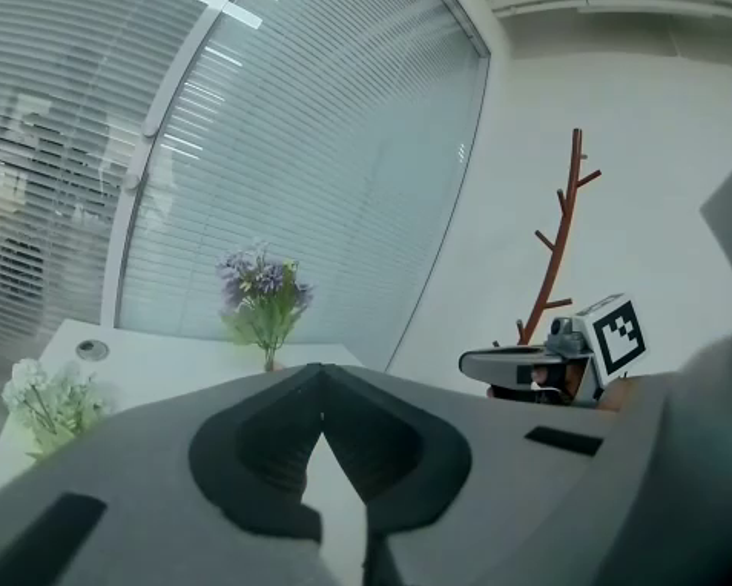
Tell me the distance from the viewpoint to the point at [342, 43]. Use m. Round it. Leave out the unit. 0.41
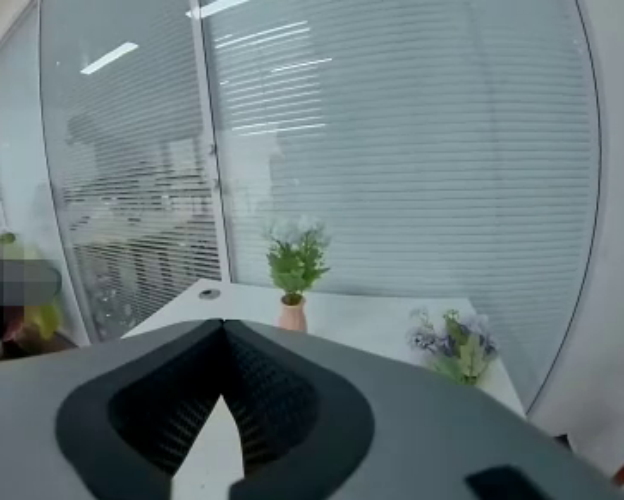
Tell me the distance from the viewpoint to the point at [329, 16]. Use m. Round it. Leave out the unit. 0.52
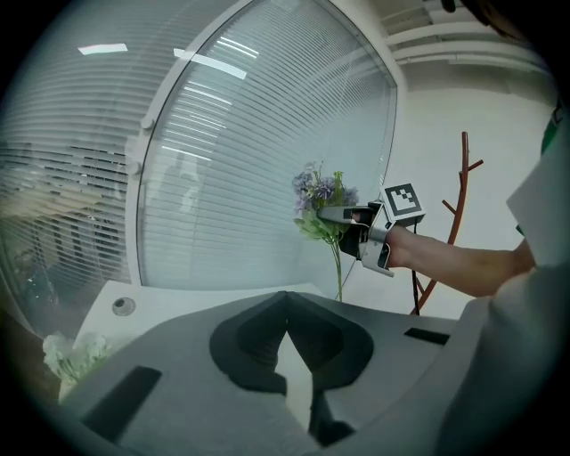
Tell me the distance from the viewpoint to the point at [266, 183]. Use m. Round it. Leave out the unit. 0.40
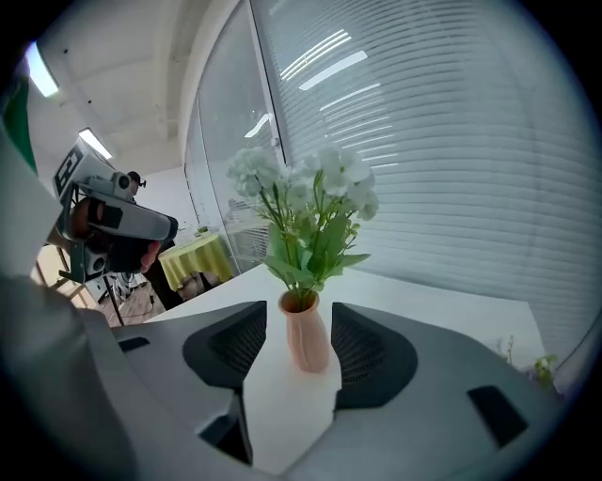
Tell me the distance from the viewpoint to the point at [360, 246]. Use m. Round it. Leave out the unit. 0.39
